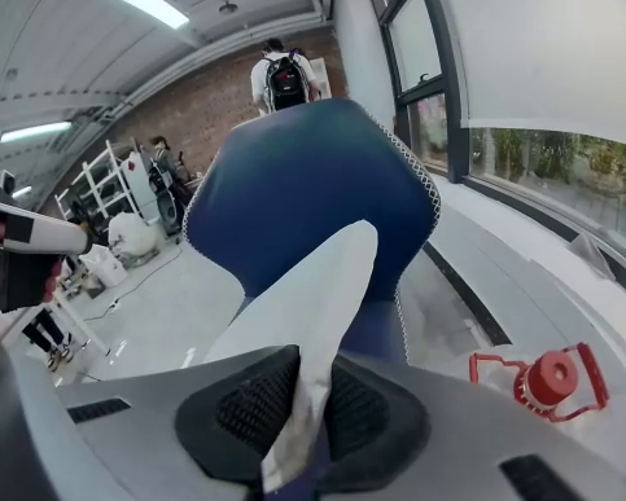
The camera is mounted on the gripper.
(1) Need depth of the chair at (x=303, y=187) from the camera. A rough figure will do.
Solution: 31 centimetres.
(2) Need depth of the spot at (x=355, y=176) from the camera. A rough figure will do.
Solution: 28 centimetres.
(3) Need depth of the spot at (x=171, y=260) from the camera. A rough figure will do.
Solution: 217 centimetres.
